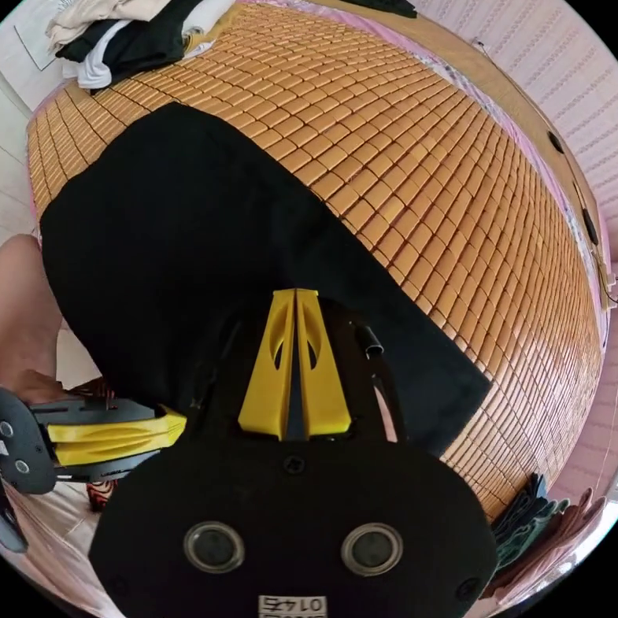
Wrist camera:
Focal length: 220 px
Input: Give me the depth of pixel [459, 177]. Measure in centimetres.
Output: 29.8
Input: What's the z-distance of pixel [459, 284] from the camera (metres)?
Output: 0.278
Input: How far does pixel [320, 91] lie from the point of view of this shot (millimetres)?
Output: 266
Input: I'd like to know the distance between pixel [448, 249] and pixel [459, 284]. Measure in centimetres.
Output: 5.4
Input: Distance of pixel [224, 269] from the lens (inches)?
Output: 8.3
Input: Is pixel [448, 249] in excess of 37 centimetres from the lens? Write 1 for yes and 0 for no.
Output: 0
